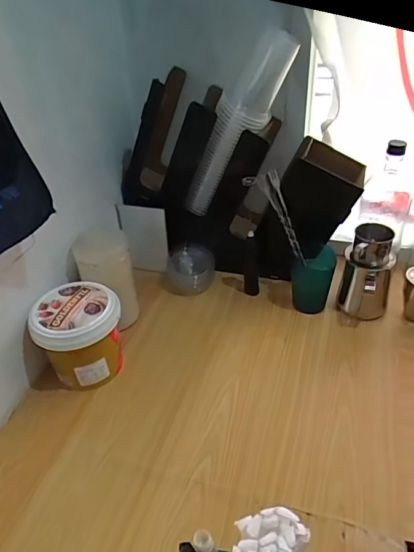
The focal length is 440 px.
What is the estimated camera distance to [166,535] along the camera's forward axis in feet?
1.718

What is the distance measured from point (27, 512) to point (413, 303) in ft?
2.157

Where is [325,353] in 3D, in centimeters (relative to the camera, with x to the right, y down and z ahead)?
(19.3, 12.7, 71.6)

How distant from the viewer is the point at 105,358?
2.184 ft

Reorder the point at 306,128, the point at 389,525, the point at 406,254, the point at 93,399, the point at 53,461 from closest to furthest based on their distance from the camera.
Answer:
the point at 389,525
the point at 53,461
the point at 93,399
the point at 406,254
the point at 306,128

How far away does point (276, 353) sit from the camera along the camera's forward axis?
28.63 inches

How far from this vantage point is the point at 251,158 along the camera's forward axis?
0.791m

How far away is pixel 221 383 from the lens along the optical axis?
0.692m

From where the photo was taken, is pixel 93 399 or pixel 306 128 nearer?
pixel 93 399

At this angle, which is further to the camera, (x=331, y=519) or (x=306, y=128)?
(x=306, y=128)

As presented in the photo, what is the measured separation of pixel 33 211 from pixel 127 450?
34.5 cm

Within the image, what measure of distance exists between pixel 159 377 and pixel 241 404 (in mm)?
143

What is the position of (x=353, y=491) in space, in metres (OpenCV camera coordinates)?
(0.179, 0.264, 0.536)

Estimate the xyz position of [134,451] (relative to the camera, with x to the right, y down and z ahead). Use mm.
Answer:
(-100, 244, 609)

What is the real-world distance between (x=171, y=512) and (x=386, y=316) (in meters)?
0.483

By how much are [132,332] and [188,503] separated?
334mm

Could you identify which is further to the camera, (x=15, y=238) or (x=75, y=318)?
(x=75, y=318)

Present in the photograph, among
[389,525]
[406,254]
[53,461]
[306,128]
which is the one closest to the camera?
[389,525]

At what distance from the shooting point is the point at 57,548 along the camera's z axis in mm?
514

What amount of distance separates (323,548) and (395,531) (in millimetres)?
85

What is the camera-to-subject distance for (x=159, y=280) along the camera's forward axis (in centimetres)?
88.7

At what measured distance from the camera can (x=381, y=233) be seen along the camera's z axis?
0.696m

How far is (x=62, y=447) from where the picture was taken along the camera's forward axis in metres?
0.600
